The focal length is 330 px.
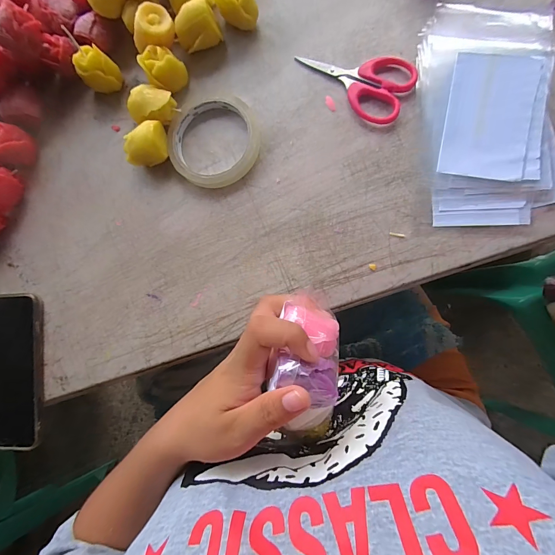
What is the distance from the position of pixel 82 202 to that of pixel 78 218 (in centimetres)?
1.7

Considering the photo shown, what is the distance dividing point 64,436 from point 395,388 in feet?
4.283

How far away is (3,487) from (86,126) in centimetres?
76.9

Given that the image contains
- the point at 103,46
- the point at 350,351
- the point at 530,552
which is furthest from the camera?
the point at 350,351

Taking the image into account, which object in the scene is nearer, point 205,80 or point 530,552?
point 530,552

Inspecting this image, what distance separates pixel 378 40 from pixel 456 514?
377 millimetres

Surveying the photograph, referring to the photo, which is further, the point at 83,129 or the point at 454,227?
the point at 83,129

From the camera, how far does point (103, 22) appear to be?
1.094 ft

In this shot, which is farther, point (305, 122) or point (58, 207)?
point (58, 207)

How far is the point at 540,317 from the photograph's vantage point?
1.852 ft

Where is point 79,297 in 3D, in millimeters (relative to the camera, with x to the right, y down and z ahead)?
(-208, 21, 342)

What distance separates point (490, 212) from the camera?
285 mm

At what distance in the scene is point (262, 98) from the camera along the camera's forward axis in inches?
12.88

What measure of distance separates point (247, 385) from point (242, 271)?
137 millimetres

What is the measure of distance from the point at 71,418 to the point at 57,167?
1.130 metres

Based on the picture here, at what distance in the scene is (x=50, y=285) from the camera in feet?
1.136

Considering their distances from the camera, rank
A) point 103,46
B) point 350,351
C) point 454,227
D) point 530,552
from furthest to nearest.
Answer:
1. point 350,351
2. point 103,46
3. point 454,227
4. point 530,552

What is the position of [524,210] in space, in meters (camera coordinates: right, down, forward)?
(0.214, -0.058, 0.282)

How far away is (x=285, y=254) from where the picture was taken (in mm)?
313

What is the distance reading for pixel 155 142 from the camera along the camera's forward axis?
0.311m

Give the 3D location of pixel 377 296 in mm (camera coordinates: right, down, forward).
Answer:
(94, 18, 306)

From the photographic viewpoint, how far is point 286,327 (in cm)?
19.1

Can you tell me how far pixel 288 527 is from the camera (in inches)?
7.28
